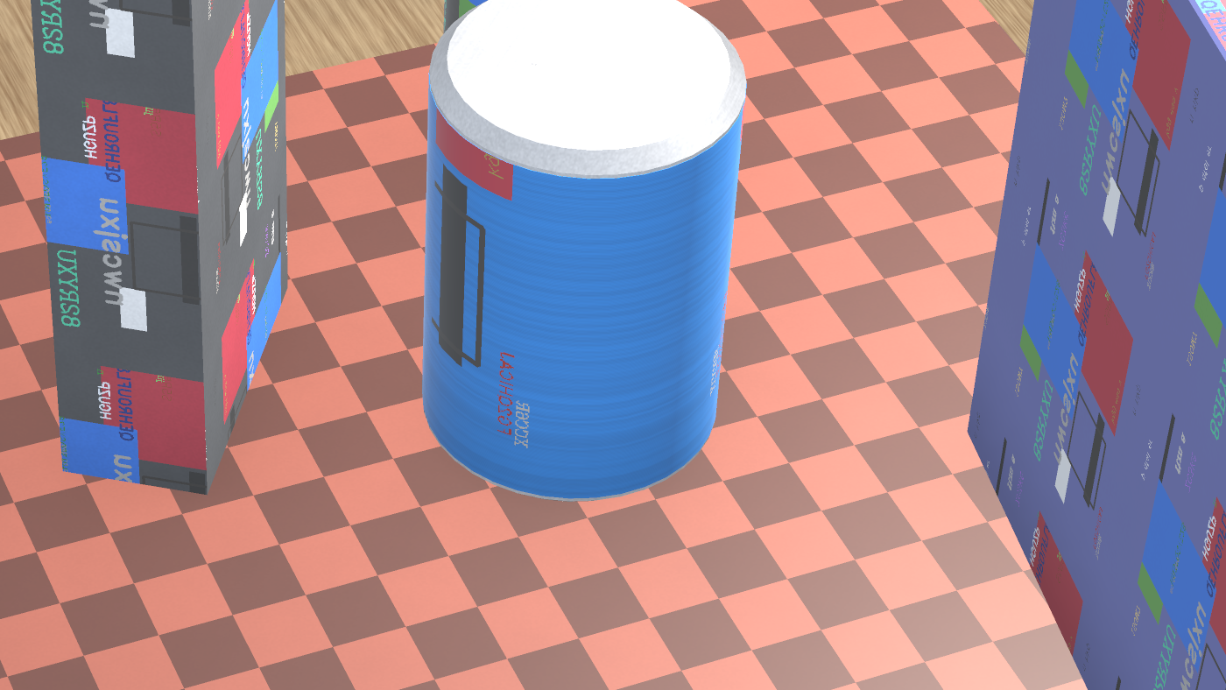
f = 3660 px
Point (x=130, y=292) to the can seen at (x=578, y=241), how far? [mm] Answer: 106
The can seen at (x=578, y=241) — depth? [mm] Answer: 838
Which is farther from the spot the photo was taken from, point (x=651, y=234) or point (x=414, y=244)? Answer: point (x=414, y=244)
Say the depth of point (x=130, y=292). [mm] Answer: 853
closest to cam between point (x=746, y=209) and point (x=1106, y=24)? Answer: point (x=1106, y=24)
